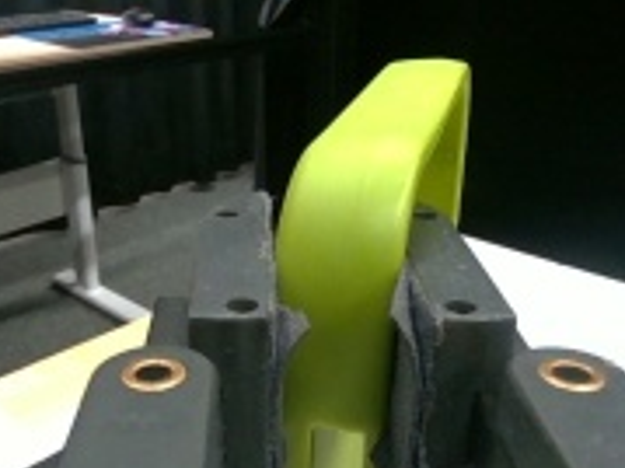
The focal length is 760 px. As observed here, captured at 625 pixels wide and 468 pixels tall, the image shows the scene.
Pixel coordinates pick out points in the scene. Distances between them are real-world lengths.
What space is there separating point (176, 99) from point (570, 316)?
218.5cm

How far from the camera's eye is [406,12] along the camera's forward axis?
61.21 inches

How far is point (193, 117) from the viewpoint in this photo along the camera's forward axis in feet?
8.860

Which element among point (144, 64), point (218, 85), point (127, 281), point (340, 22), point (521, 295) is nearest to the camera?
point (521, 295)

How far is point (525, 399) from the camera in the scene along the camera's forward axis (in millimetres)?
73

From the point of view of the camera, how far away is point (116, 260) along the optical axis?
224.5 centimetres

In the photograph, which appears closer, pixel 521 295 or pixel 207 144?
pixel 521 295

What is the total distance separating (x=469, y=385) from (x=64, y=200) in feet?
6.438

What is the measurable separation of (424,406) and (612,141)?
4.239 feet

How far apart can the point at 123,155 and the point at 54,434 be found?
2.166m

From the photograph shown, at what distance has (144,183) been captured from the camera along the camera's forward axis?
263.1 centimetres

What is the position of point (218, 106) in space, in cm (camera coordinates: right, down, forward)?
(-34.4, -45.7, 276.7)

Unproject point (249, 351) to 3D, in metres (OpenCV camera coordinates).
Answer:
(-0.007, 0.013, 0.082)

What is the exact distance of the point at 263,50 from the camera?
5.048ft

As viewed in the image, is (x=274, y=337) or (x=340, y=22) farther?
(x=340, y=22)

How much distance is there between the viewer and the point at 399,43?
5.210 feet

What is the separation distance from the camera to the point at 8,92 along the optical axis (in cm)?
119.0

